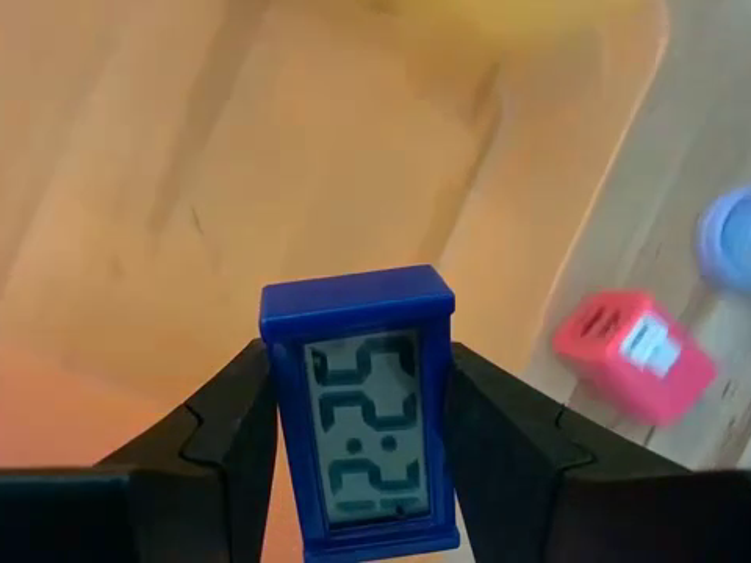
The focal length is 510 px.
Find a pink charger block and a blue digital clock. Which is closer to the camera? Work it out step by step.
Pink charger block: at (629, 351), depth ≈ 17.7 cm
Blue digital clock: at (355, 329), depth ≈ 8.7 cm
Comparison: 8.7 < 17.7
Answer: blue digital clock
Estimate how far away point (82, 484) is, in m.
0.04
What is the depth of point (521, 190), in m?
0.20
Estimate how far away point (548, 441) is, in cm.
6.4
